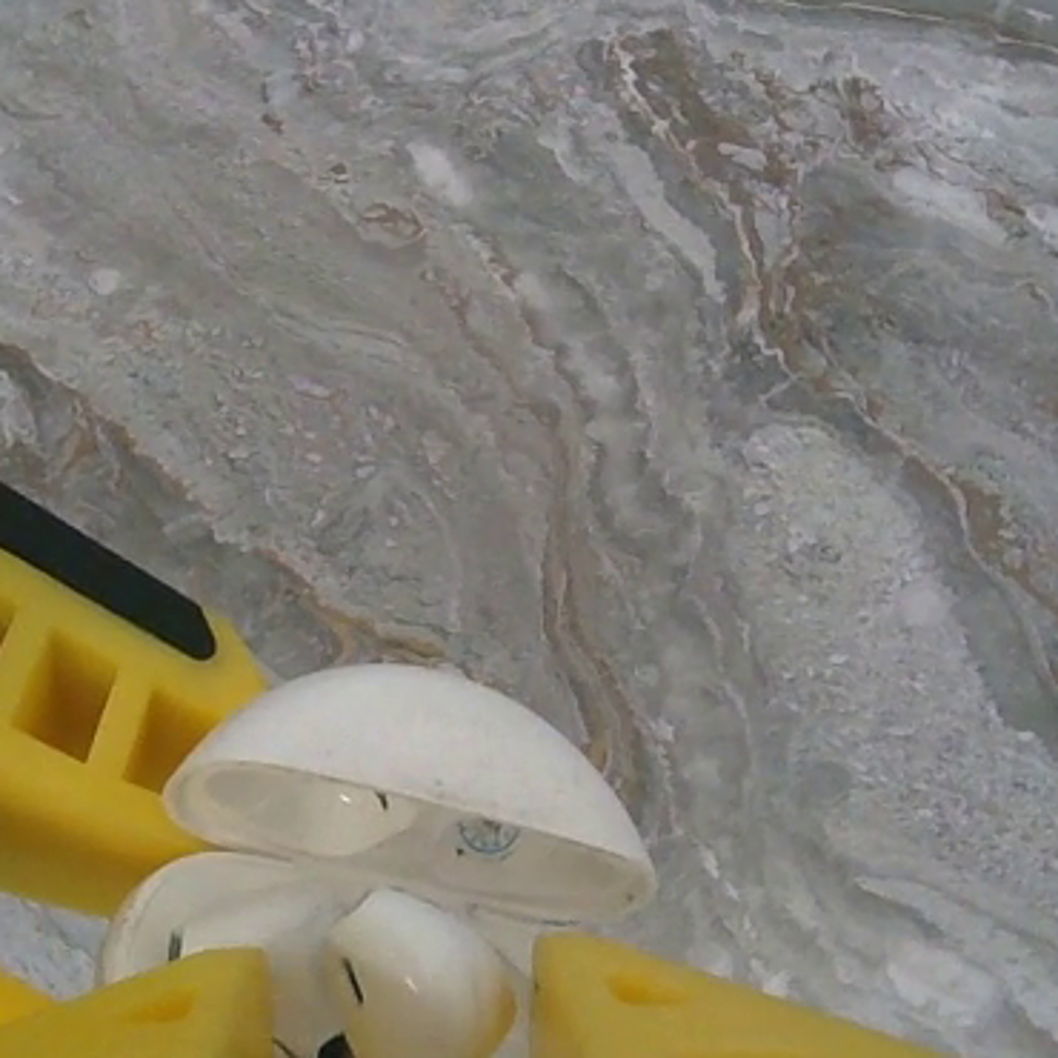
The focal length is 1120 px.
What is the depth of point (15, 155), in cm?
38.8
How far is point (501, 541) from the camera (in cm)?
30.9
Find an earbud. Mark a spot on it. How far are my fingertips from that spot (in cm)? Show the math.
Where the fingertips would meet: at (403, 995), depth ≈ 9.4 cm
Earbud: at (421, 985), depth ≈ 9.6 cm
Ahead = object depth - fingertip depth = 9.6 - 9.4 = 0.2 cm
Right of the fingertips ≈ 0.2 cm
Down from the fingertips ≈ 0.0 cm
Straight-line distance = √(ahead² + right² + down²) = √(0.2² + 0.2² + 0.0²) = 0.3 cm
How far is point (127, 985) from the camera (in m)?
0.082
